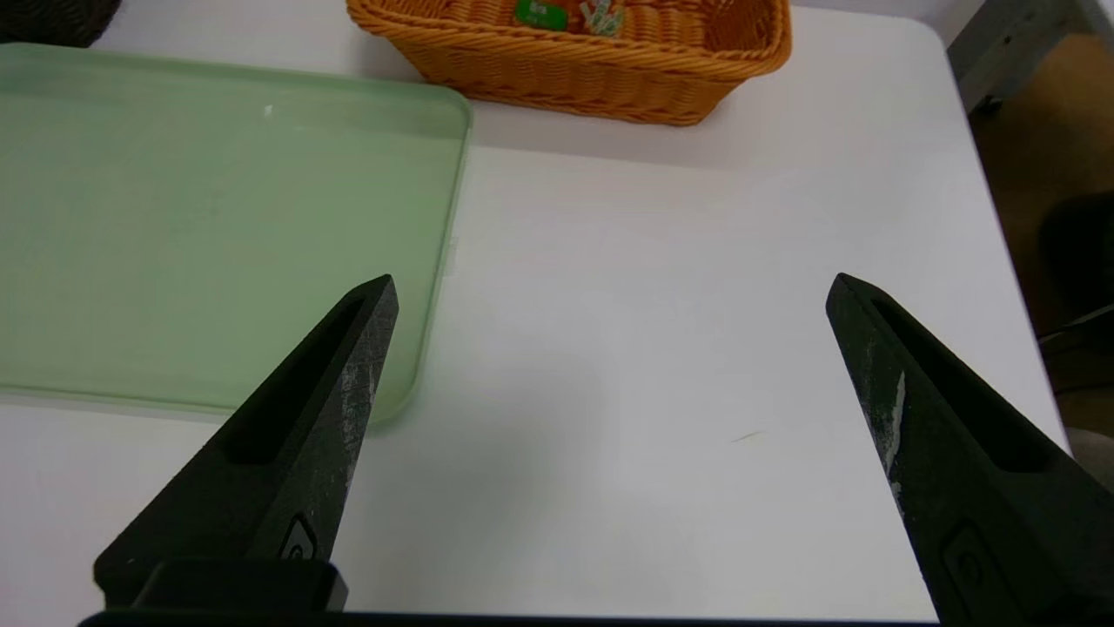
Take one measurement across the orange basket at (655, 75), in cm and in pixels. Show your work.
True size ≈ 25.3 cm
Edge pixels: (412, 62), (782, 62)
Size in the image = 782 - 412 = 370 px
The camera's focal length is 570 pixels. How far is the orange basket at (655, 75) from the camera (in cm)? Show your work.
Distance = focal length × true size / size in the image = 570 × 25.3 / 370 = 39.0 cm
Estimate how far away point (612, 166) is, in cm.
42.6
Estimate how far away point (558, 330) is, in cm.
36.4
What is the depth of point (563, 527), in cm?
31.2
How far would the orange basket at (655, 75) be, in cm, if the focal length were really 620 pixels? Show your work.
Distance = focal length × true size / size in the image = 620 × 25.3 / 370 = 42.4 cm
